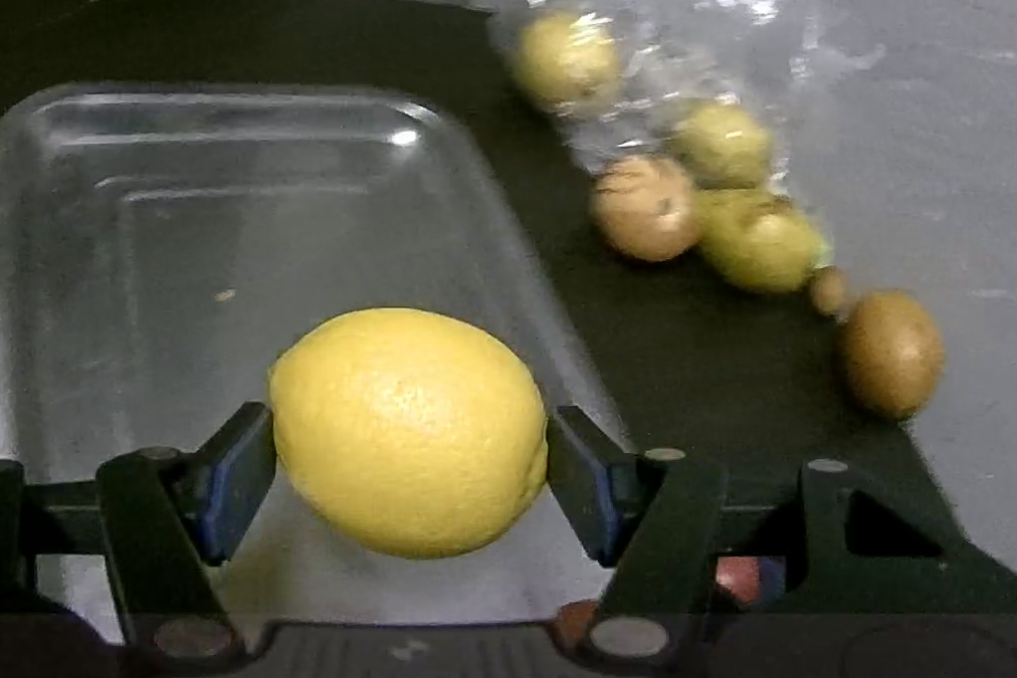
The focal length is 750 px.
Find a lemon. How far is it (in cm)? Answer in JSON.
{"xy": [408, 430], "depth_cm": 13.7}
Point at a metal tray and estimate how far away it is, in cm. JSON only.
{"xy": [245, 189], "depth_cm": 29.5}
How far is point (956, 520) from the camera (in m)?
0.29
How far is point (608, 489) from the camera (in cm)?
10.8
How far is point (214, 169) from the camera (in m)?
0.30
